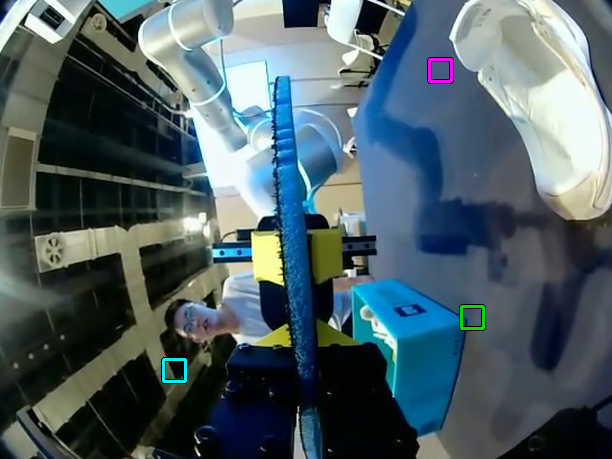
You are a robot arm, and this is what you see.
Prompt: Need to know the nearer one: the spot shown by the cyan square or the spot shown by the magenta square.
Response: spot shown by the magenta square

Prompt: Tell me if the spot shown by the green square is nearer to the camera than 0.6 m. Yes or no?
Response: yes

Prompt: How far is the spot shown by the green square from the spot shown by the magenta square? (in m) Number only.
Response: 0.43

